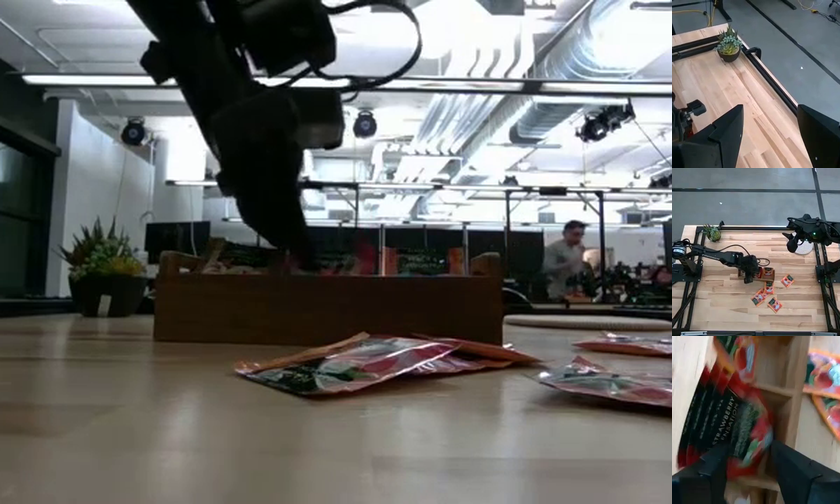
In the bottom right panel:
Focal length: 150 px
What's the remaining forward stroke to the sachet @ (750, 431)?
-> 0.012m
